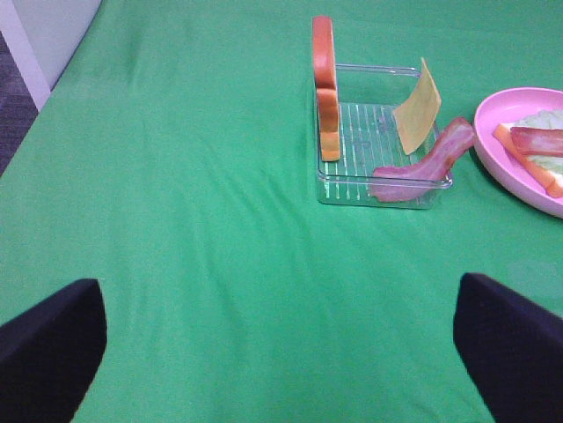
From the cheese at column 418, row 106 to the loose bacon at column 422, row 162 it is 0.084 m.
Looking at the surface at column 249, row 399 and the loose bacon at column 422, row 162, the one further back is the loose bacon at column 422, row 162.
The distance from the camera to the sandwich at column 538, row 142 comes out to 0.499 m.
